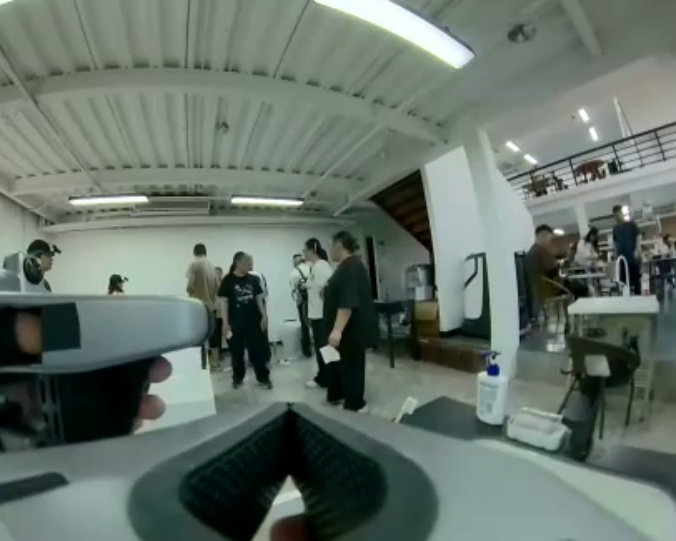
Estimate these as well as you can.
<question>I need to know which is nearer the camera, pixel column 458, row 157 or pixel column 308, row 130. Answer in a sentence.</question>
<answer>That would be pixel column 308, row 130.</answer>
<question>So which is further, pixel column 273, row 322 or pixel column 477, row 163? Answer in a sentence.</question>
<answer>Pixel column 273, row 322 sits farther back.</answer>
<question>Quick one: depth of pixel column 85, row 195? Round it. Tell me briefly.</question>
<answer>Roughly 8 feet.</answer>
